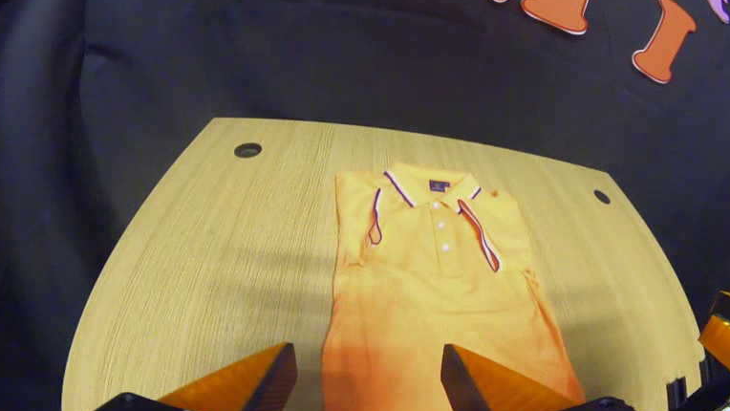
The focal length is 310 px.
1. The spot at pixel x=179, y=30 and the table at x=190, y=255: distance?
about 53.7 centimetres
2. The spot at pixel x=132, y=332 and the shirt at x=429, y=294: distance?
about 39.8 centimetres
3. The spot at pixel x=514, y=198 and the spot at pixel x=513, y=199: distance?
about 1.4 centimetres
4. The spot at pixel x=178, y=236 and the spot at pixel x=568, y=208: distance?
about 74.2 centimetres
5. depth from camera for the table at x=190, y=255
about 38.8 centimetres
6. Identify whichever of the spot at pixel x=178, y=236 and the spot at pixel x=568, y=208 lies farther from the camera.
the spot at pixel x=568, y=208
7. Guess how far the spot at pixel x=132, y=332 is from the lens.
about 27.6 centimetres
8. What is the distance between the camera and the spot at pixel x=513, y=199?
about 54.6 centimetres
